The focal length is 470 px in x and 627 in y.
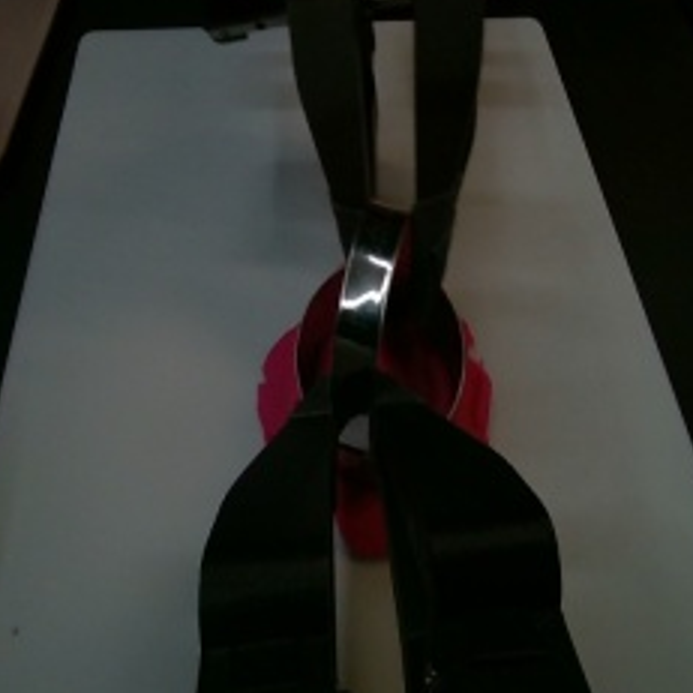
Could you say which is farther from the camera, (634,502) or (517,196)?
(517,196)

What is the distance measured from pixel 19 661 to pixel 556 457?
0.591 ft

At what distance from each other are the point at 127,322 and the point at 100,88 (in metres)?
0.100

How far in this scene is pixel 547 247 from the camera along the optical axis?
0.193 m

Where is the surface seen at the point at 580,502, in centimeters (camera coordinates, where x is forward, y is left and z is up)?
(16.0, -8.0, -4.0)

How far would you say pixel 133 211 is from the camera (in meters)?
0.189

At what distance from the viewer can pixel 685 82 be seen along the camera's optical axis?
224 millimetres

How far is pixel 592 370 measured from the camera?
0.576 ft

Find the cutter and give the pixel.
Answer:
(373, 280)

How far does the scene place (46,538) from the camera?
0.498ft

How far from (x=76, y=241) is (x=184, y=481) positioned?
88mm

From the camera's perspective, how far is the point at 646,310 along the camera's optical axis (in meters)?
0.184

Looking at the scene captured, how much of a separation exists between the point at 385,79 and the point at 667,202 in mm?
134

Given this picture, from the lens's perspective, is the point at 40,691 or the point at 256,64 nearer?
the point at 40,691

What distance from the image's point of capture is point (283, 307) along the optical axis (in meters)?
0.184

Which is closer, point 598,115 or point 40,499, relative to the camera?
point 40,499

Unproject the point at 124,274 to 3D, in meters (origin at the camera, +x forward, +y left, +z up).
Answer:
(0.180, 0.086, 0.021)

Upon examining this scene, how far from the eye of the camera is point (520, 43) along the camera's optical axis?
0.230m

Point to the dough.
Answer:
(283,400)
